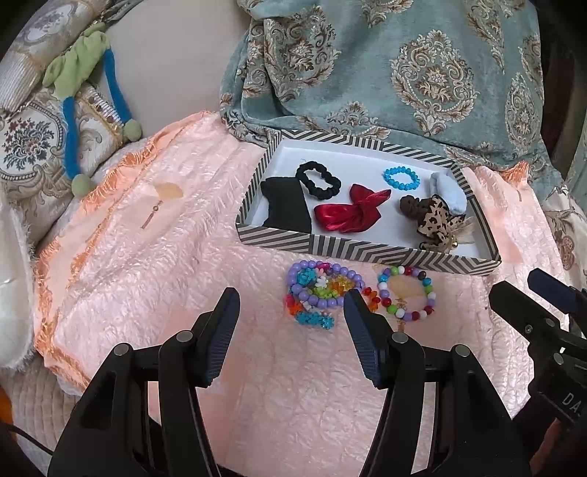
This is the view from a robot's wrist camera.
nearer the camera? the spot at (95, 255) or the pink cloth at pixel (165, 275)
The nearer one is the pink cloth at pixel (165, 275).
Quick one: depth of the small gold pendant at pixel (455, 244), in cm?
23.8 cm.
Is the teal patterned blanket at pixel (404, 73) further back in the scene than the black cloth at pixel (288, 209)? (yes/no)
Yes.
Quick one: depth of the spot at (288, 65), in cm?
That's 36.8 cm.
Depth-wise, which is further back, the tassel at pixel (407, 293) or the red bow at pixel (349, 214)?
The red bow sits farther back.
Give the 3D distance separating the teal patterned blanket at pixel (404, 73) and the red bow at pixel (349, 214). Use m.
About 0.364 m apart.
